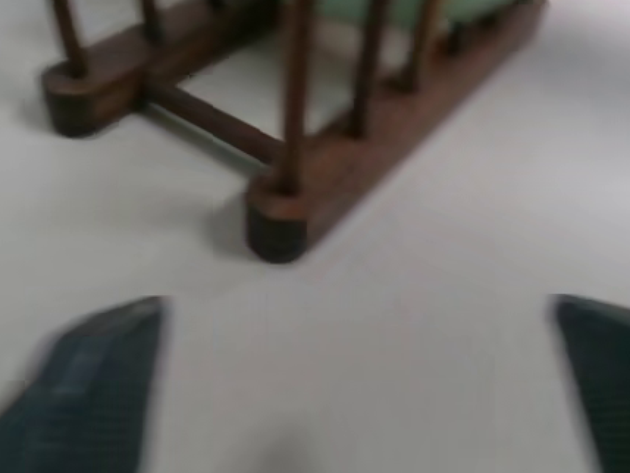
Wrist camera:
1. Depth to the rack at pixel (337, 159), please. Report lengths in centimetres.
19.2
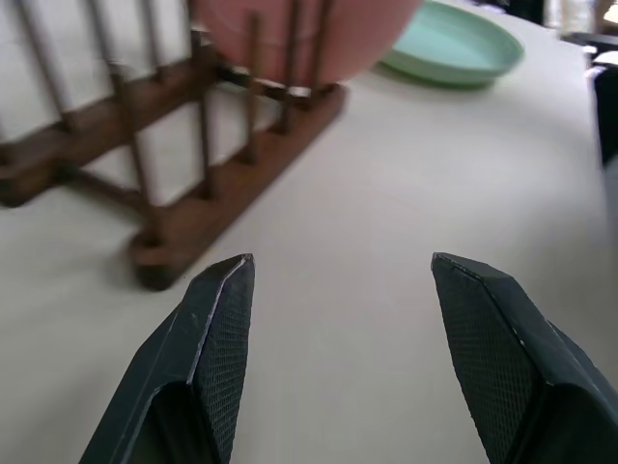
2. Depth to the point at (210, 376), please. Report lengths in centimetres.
6.5
